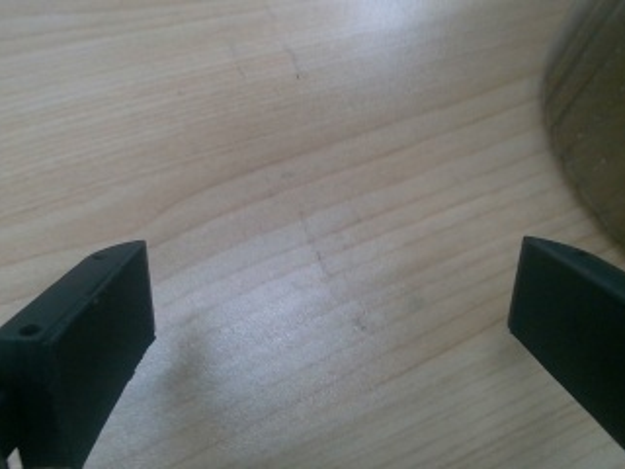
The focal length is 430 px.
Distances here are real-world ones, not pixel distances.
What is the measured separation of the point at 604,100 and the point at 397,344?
94 millimetres

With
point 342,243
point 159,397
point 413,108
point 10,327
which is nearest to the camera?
point 10,327

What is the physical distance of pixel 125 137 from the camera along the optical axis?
0.143 meters

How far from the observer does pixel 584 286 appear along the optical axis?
0.257 ft

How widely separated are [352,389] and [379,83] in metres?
0.110

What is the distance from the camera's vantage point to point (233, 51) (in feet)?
0.533

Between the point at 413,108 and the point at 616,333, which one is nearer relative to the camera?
the point at 616,333

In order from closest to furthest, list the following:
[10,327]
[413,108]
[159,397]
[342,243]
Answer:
[10,327]
[159,397]
[342,243]
[413,108]

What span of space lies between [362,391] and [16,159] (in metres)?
0.134

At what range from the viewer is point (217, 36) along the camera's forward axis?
6.52 inches

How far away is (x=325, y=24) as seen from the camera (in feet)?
0.564

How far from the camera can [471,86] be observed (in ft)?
0.534

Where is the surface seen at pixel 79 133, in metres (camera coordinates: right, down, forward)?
(-0.081, -0.035, 0.142)

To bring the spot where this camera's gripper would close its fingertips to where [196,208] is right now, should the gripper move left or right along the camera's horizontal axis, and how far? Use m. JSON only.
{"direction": "left", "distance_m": 0.040}

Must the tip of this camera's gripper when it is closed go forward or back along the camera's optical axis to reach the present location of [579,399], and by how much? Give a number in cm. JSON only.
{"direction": "back", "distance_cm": 3.3}

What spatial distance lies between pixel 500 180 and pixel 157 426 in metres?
0.130

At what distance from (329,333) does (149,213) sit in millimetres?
67

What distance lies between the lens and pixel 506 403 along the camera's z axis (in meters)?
0.117

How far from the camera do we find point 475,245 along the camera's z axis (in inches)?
5.35

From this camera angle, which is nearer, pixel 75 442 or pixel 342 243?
pixel 75 442

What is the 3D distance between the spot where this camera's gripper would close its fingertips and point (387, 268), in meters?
0.026

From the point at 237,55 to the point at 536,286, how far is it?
0.131 meters

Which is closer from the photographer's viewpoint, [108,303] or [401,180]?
[108,303]

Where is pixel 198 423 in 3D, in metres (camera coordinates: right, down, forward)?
(-0.030, 0.049, 0.109)

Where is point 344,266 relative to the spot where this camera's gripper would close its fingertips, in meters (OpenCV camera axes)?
(0.007, 0.002, 0.016)

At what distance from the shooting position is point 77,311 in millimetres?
64

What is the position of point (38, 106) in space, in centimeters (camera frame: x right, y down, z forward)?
(-9.9, -4.6, 14.6)
